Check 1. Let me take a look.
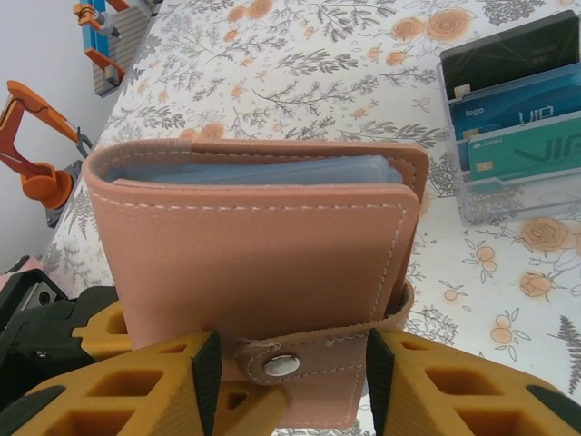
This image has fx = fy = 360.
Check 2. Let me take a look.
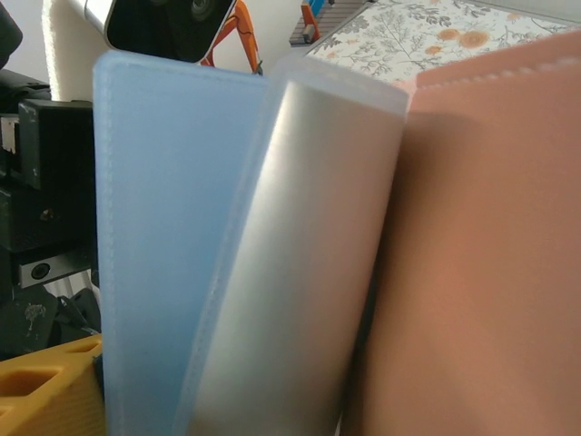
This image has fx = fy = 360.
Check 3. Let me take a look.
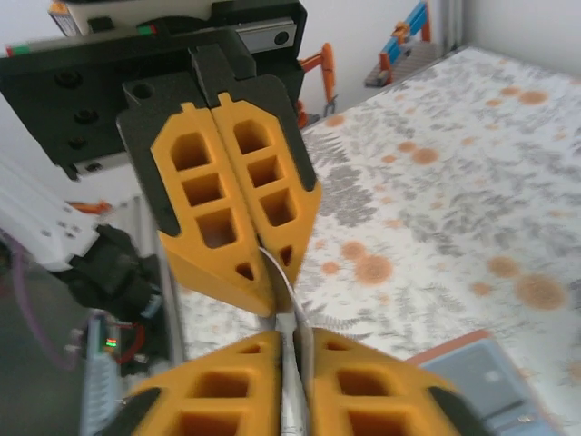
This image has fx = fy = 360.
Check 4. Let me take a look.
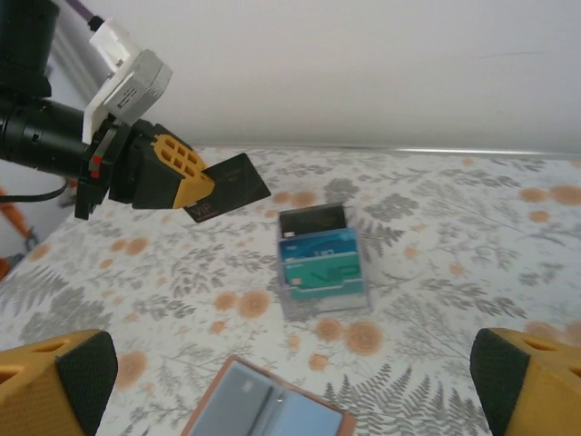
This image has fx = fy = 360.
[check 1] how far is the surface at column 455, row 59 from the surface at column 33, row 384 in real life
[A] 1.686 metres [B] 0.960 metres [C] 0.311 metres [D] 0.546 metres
C
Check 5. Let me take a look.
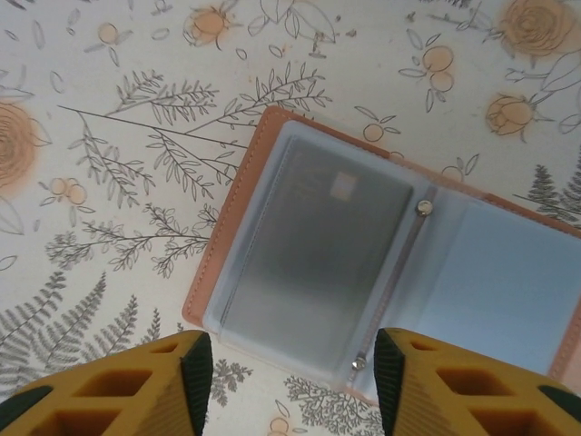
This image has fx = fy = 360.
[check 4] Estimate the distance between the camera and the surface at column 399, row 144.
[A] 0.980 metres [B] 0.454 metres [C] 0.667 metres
C
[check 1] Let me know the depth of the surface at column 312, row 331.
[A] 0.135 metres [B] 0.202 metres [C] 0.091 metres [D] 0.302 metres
C
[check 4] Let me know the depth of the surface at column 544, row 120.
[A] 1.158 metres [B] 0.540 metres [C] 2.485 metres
B
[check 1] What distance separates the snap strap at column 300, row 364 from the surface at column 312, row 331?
0.015 metres.
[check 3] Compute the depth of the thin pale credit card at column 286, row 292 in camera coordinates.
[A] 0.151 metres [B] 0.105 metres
B
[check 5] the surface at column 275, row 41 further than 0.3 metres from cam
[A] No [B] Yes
A
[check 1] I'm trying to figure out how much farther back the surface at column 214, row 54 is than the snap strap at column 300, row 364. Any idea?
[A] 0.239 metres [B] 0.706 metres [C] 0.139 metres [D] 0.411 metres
D
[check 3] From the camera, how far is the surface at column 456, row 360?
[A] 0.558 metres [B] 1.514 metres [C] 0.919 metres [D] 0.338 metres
D
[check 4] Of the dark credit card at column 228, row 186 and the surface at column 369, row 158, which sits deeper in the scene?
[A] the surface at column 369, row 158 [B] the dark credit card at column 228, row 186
A
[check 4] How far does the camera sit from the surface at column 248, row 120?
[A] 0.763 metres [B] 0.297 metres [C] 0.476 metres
A
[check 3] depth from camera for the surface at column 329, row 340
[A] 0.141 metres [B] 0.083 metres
B
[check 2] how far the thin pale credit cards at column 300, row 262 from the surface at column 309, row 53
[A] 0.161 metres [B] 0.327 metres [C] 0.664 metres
C
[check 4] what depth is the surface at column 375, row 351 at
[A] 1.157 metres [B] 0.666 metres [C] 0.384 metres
C
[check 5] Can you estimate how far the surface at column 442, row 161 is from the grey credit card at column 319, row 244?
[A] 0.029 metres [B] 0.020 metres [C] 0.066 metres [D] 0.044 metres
C
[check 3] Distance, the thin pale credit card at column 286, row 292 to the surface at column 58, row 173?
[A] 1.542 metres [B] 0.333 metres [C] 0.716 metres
C
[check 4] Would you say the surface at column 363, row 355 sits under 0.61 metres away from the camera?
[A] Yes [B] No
A
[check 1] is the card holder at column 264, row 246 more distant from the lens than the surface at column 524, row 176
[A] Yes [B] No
B
